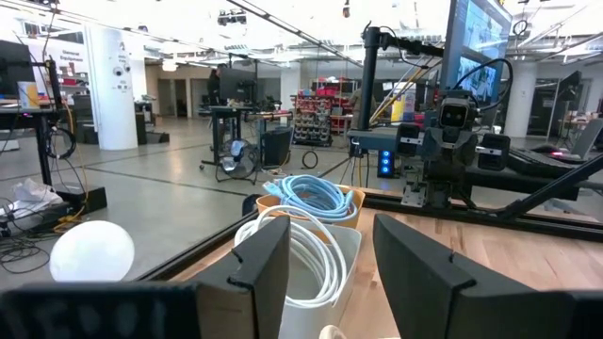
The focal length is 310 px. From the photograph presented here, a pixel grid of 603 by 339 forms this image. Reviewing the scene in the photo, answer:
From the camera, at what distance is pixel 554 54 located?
14.587 ft

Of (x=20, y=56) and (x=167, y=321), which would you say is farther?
(x=20, y=56)

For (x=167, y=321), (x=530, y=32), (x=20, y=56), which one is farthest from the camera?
(x=530, y=32)

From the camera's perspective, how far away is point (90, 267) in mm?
229

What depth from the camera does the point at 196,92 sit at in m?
5.991

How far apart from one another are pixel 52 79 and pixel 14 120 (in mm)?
451

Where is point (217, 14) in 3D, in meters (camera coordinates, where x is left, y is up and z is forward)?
(1.452, 2.627, 5.050)

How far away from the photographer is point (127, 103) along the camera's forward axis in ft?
15.993

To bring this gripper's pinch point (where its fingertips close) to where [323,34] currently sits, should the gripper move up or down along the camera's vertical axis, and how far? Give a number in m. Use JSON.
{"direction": "up", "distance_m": 2.267}

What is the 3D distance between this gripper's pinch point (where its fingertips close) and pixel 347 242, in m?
0.347

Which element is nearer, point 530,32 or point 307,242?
point 307,242

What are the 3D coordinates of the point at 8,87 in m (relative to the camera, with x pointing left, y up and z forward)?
(2.233, 0.643, 2.287)

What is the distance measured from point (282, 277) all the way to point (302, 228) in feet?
1.101

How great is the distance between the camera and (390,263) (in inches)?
3.51

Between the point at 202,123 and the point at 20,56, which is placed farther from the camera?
the point at 202,123

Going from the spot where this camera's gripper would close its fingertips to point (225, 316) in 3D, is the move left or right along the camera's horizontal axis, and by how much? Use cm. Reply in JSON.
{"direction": "left", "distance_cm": 2.2}

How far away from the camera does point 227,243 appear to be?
570 mm

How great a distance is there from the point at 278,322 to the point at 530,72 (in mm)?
5707

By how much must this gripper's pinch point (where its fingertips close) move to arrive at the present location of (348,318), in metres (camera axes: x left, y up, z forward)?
(-0.044, -0.163, 0.267)

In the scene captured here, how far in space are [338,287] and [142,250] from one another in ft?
7.915

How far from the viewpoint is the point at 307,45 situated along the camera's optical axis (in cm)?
515.4

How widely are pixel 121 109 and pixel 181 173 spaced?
5.103ft

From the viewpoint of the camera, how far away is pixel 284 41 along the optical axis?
515.0cm

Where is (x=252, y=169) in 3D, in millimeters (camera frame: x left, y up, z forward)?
(768, 32, 4577)

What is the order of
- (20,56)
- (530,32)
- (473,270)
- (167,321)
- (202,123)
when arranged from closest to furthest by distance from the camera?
(167,321) < (473,270) < (20,56) < (530,32) < (202,123)

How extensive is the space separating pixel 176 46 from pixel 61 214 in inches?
144.17

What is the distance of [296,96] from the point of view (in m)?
5.163
